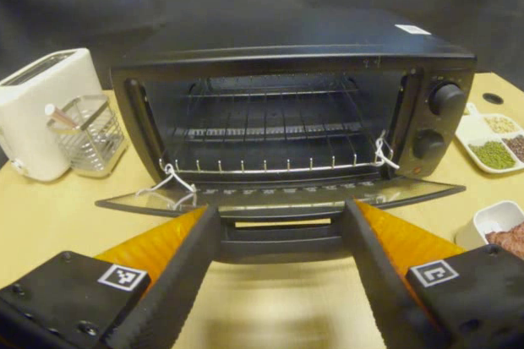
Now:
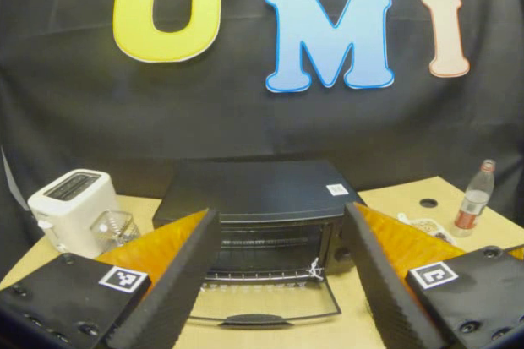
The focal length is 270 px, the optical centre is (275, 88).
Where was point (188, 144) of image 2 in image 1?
[194, 10]
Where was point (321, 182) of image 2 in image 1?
[384, 22]
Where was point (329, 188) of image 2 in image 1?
[399, 26]
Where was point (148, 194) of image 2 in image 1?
hidden
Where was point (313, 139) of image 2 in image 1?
[356, 1]
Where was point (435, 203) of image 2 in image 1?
[501, 100]
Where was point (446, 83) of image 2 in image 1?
out of view
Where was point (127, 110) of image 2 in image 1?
out of view
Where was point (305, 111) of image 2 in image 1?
out of view
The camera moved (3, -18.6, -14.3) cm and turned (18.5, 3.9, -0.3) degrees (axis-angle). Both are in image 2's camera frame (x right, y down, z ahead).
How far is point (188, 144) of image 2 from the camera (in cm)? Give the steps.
In image 1: (194, 10)
Lens distortion: too large to triangulate
Depth by eye ≈ 68.8 cm
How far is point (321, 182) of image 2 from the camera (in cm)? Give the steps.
In image 1: (384, 22)
Lens distortion: too large to triangulate
Depth by eye ≈ 48.2 cm
